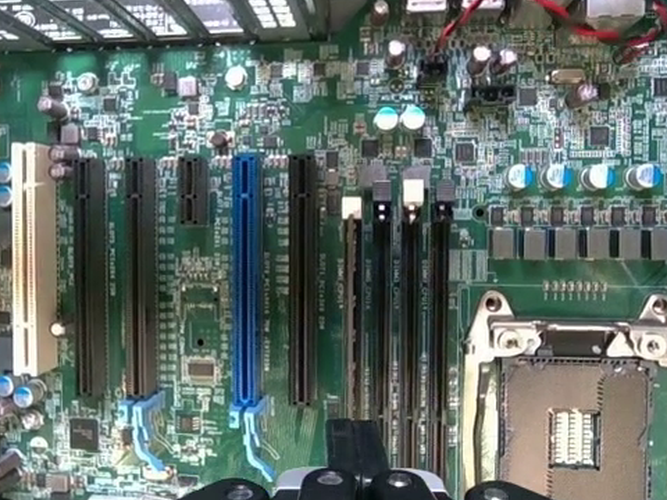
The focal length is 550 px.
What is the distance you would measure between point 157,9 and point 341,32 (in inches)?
2.58

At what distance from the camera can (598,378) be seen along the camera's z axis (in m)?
0.20

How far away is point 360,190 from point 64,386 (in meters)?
0.14

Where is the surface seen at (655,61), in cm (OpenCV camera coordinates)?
(11.2, -6.5, 19.1)

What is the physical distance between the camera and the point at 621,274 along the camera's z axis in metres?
0.20

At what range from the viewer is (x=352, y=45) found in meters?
0.20

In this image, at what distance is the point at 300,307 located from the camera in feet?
0.64

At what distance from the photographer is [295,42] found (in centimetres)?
20.0

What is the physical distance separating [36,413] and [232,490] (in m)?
0.15

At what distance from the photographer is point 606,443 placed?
0.648 feet

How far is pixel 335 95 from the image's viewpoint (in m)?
0.20

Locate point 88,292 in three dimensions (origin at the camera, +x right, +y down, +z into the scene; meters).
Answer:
(-0.092, 0.016, 0.201)

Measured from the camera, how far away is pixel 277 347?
0.21 m

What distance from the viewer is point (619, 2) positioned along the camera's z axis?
0.532ft

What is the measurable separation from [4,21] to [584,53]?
0.658ft

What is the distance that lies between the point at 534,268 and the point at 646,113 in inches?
2.61

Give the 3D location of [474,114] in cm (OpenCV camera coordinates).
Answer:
(5.0, -4.9, 19.6)

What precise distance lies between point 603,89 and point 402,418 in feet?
0.45
